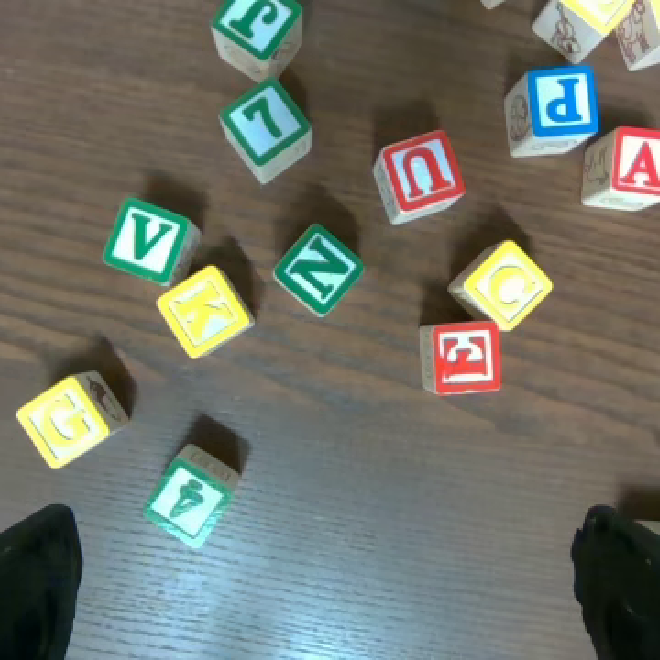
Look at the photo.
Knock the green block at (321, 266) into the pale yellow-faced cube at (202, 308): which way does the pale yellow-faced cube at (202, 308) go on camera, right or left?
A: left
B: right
A
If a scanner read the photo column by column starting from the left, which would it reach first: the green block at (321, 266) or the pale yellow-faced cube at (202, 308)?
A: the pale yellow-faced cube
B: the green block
A
